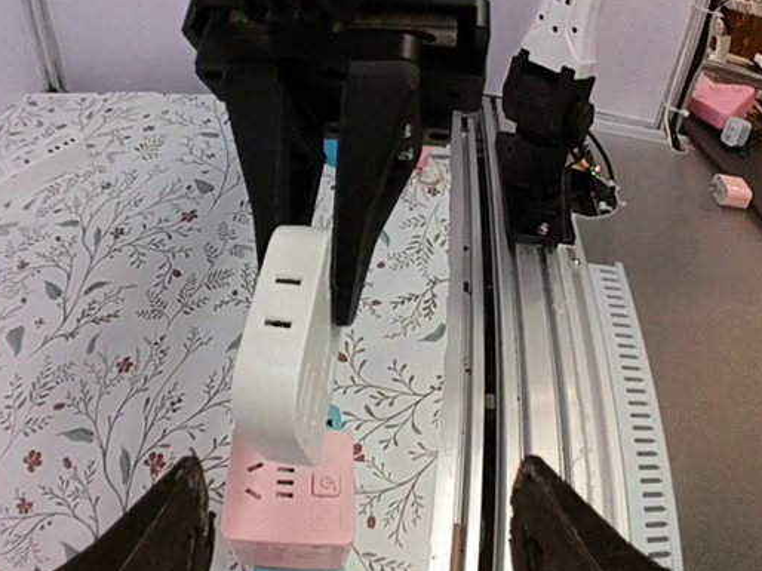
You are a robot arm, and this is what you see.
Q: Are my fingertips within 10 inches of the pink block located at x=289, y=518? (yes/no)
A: yes
